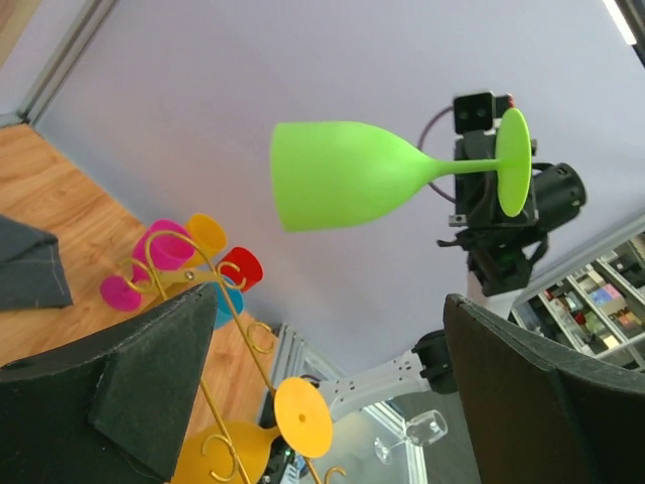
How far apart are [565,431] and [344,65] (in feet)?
2.513

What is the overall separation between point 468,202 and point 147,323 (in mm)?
357

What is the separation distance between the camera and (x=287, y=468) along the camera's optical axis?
75.1 centimetres

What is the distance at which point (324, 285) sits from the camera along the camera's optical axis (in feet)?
3.184

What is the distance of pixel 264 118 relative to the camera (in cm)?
79.6

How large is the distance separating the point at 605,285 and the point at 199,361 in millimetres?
5178

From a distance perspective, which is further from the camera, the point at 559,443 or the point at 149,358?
the point at 149,358

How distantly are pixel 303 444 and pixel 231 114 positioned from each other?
65.6 centimetres

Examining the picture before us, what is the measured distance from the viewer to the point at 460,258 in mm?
911

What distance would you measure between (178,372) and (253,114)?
752 mm

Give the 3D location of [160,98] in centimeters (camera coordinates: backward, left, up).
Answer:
(-79.2, 34.1, 29.8)

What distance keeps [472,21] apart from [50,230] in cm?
82.2

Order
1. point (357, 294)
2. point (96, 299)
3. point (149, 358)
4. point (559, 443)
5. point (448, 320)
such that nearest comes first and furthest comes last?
point (559, 443)
point (149, 358)
point (448, 320)
point (96, 299)
point (357, 294)

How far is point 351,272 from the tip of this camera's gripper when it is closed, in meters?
0.802

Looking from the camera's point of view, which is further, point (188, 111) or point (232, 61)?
point (188, 111)

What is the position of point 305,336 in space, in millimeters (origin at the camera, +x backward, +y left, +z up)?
(-1051, 61, -242)

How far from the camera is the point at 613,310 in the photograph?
4020 mm

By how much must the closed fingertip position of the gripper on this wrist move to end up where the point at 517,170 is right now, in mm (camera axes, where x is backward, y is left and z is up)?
(-124, -133, 71)

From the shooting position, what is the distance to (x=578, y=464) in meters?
0.068

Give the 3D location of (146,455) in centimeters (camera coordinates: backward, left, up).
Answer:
(-9.4, 4.4, -5.1)

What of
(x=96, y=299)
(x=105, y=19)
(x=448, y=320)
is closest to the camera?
(x=448, y=320)

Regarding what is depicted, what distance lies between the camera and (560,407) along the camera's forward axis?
73 millimetres

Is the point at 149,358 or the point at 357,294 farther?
the point at 357,294

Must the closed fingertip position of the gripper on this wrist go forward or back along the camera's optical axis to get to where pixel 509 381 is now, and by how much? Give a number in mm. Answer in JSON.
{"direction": "back", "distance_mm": 55}

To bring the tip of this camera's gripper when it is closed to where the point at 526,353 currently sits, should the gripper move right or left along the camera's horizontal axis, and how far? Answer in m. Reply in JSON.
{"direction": "right", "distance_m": 0.045}

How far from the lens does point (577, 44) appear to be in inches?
27.22

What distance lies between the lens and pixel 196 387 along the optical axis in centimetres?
12.8
